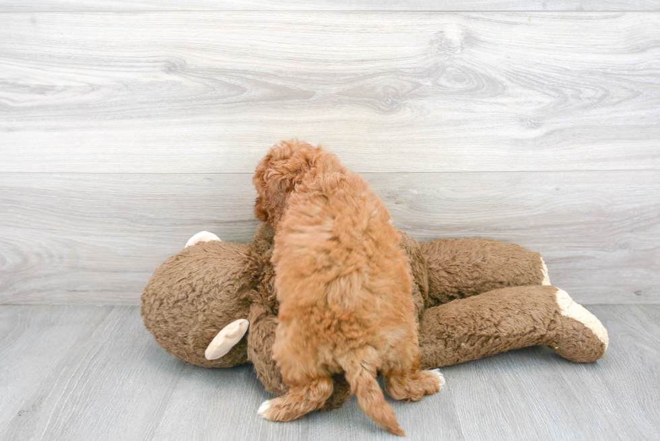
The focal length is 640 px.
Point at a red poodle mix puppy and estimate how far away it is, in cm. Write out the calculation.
Pixel: (337, 287)
Opposite edges: (299, 142), (382, 427)
Size in pixels = √((382 - 299)² + (427 - 142)²) = 297 px
True size ≈ 31.2 cm
Depth = focal length · true size / size in pixels = 640 · 31.2 / 297 = 67.2 cm
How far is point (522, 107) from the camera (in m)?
0.854
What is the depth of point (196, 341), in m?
0.749
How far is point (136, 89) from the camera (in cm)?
84.4
